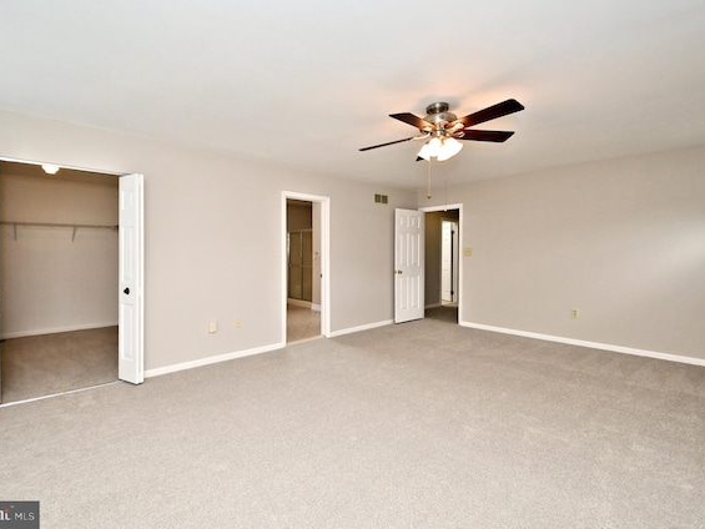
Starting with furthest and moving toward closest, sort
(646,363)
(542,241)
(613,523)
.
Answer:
(542,241) > (646,363) > (613,523)

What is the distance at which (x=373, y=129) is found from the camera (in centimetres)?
336

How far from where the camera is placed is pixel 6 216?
17.4ft

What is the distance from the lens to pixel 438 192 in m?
6.38

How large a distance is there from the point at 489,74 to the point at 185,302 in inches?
141

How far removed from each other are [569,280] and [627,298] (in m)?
0.67

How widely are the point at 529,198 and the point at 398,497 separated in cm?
470

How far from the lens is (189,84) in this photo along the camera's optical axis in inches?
98.1

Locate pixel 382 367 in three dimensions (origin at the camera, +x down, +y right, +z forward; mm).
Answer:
(1134, 331, 3935)

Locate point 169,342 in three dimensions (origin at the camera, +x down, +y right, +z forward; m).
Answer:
(0.83, -1.96, 3.82)

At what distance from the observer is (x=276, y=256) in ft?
15.4

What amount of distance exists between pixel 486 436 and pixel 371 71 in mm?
2582

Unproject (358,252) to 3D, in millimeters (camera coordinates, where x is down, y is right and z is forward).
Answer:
(-190, 101, 5722)

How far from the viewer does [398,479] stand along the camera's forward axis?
6.66 ft

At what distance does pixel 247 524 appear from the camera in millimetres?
1701

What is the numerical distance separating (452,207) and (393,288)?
171 centimetres

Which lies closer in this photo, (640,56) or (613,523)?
(613,523)

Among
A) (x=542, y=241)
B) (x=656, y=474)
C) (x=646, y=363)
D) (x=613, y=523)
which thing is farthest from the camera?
(x=542, y=241)

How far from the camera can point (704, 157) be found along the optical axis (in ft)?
12.9

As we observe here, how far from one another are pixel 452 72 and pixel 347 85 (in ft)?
2.32

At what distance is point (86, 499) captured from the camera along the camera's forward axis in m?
1.87

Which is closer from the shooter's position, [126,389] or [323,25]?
[323,25]

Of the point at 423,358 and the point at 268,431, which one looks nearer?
the point at 268,431
